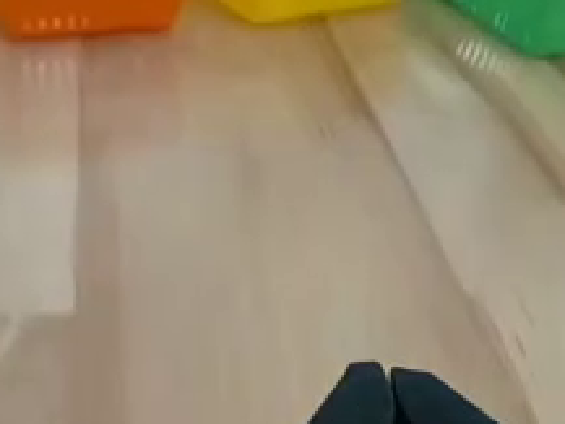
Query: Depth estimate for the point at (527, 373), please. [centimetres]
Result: That's 28.0 centimetres.
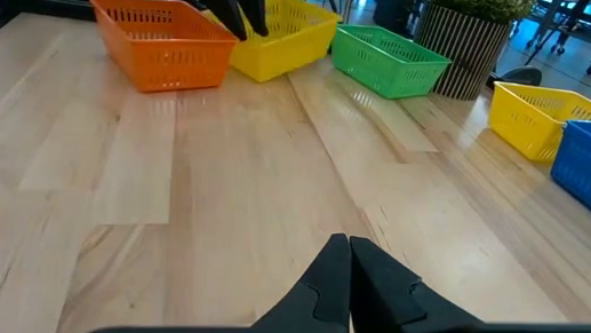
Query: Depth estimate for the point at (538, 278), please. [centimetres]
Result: That's 26.5 centimetres.
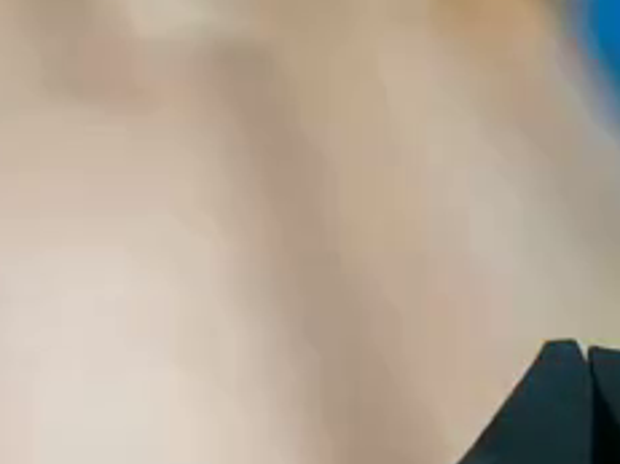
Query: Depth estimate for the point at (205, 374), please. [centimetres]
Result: That's 26.8 centimetres.
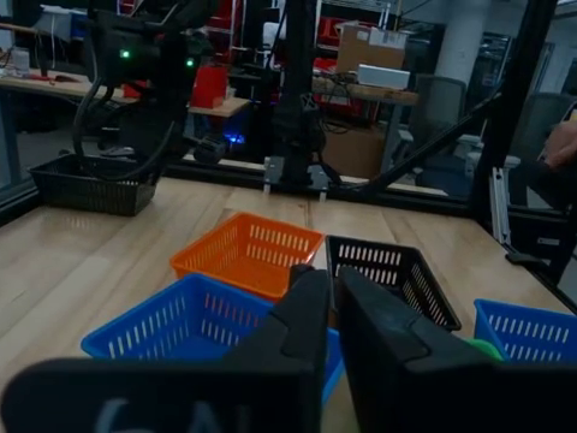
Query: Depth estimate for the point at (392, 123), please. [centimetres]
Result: That's 248.2 centimetres.
